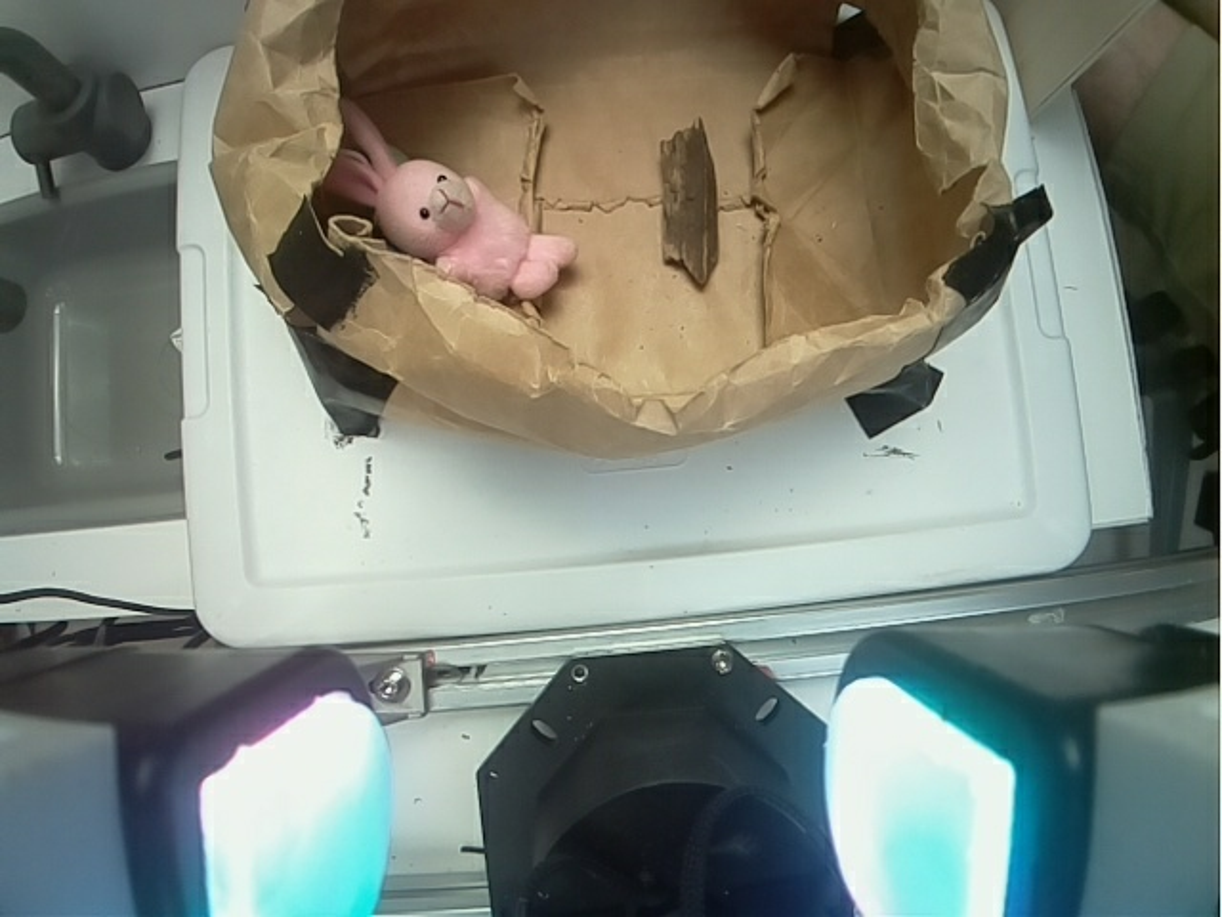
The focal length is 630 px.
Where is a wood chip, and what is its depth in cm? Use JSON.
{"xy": [690, 199], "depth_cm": 27.6}
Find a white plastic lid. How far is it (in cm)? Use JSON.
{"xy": [611, 533], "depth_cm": 28.2}
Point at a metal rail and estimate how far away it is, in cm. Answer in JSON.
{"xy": [800, 633], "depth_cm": 27.7}
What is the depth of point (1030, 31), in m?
0.263
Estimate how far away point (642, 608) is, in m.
0.279
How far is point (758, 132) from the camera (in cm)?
28.0
